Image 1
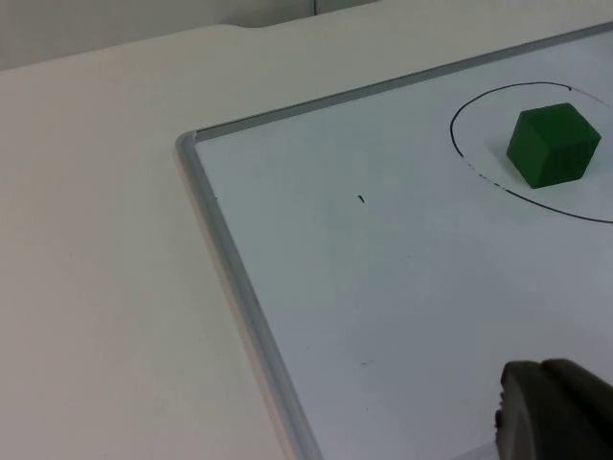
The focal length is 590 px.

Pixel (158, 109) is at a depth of 24.4 inches.
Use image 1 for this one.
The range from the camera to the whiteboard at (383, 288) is 18.1 inches.
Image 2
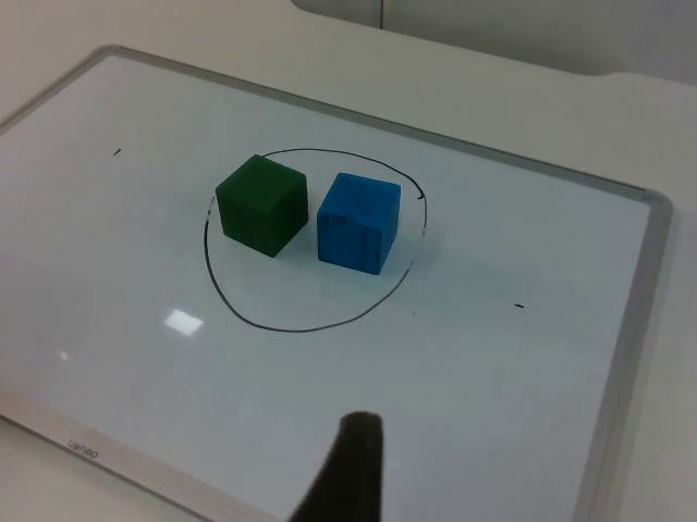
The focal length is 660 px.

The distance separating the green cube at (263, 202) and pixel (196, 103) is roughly 8.8 inches.
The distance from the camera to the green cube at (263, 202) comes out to 19.0 inches.
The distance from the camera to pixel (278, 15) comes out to 30.6 inches.
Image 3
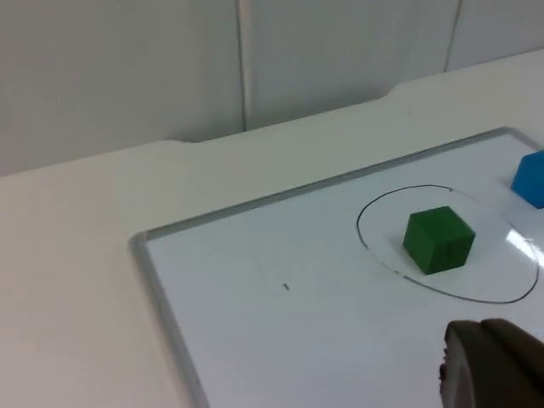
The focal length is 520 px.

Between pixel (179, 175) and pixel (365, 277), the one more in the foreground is pixel (365, 277).
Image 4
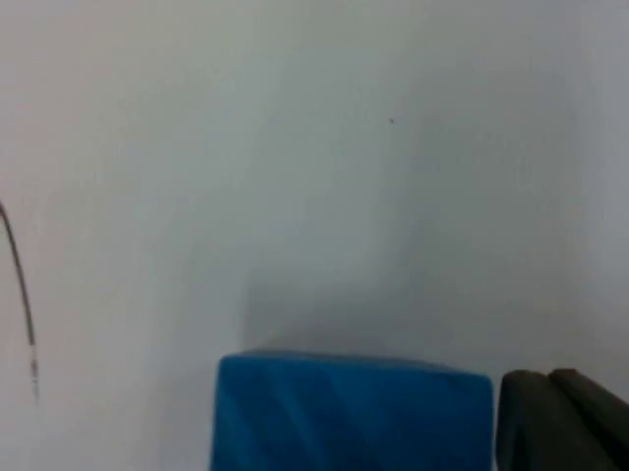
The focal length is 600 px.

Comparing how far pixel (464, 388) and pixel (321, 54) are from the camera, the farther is pixel (321, 54).
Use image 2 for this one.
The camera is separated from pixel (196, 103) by 25.7 inches.
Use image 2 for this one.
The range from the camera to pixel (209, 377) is 17.4 inches.
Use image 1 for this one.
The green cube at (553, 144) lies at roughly 19.4 inches from the camera.
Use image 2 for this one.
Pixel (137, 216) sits 21.5 inches from the camera.
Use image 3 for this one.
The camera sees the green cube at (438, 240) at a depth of 21.2 inches.
